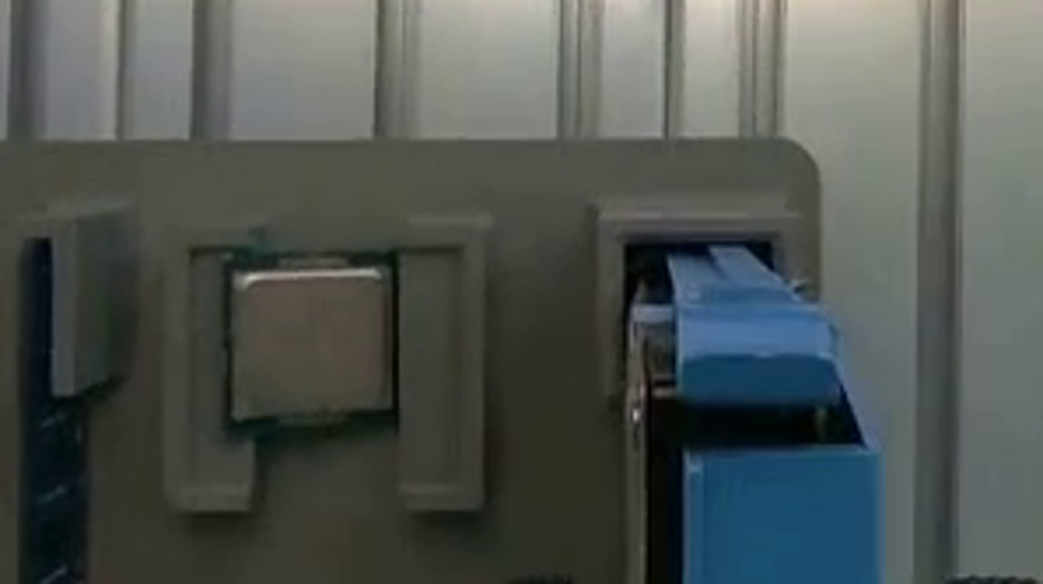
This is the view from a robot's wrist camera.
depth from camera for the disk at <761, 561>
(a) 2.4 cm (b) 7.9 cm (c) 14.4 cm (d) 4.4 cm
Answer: (c) 14.4 cm
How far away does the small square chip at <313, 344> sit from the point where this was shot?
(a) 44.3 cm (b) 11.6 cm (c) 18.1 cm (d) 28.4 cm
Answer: (d) 28.4 cm
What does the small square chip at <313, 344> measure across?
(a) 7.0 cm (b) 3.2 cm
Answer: (b) 3.2 cm
